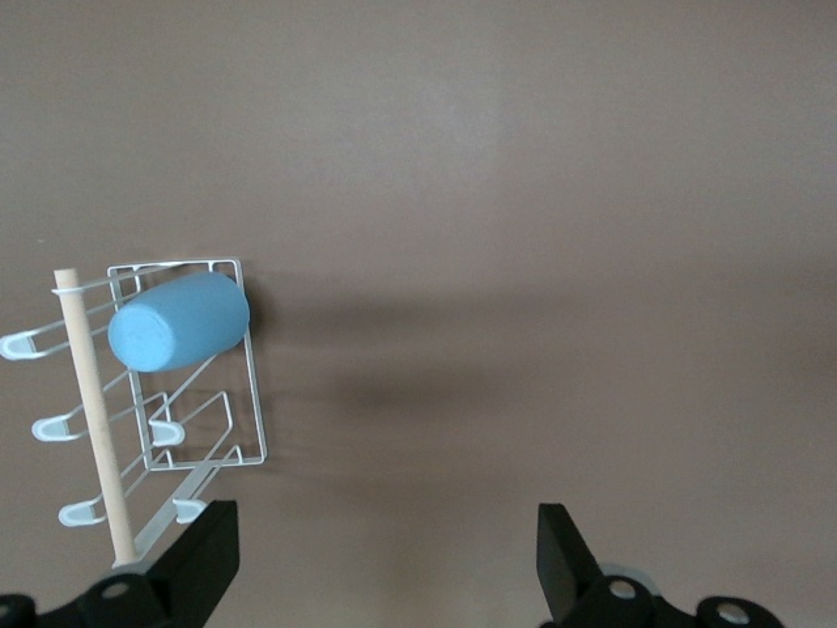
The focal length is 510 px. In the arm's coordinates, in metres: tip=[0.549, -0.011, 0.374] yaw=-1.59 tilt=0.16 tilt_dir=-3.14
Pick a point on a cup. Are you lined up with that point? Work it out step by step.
Cup: pixel (179, 321)
Where the gripper would land: (410, 289)
Offset right in the image ≈ -0.176 m
Offset up in the image ≈ 0.006 m (measured in the arm's xy plane; from this camera angle, the point appears below the landing spot)
Image right, in the arm's axes = (cos(yaw), sin(yaw)) = (cos(-1.59), sin(-1.59)) = (-0.019, -1.000)
Image up, in the arm's axes = (-sin(yaw), cos(yaw)) = (1.000, -0.019)
Move = offset right * image right + offset up * image up = -0.176 * (-0.019, -1.000) + 0.006 * (1.000, -0.019) = (0.009, 0.176) m
New position = tip + move = (0.549, -0.011) + (0.009, 0.176) = (0.558, 0.165) m
Distance to move = sqrt(0.009^2 + 0.176^2) = 0.176 m
Lined up (within 0.02 m)? 0.176 >= 0.02, so no
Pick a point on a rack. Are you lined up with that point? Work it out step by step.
Rack: pixel (251, 393)
Where the gripper would land: (410, 289)
Offset right in the image ≈ -0.176 m
Offset up in the image ≈ -0.110 m
Image right, in the arm's axes = (cos(yaw), sin(yaw)) = (cos(-1.59), sin(-1.59)) = (-0.019, -1.000)
Image up, in the arm's axes = (-sin(yaw), cos(yaw)) = (1.000, -0.019)
Move = offset right * image right + offset up * image up = -0.176 * (-0.019, -1.000) + (-0.110) * (1.000, -0.019) = (-0.107, 0.178) m
New position = tip + move = (0.549, -0.011) + (-0.107, 0.178) = (0.442, 0.167) m
Distance to move = sqrt((-0.107)^2 + 0.178^2) = 0.208 m
Lined up (within 0.02 m)? 0.208 >= 0.02, so no
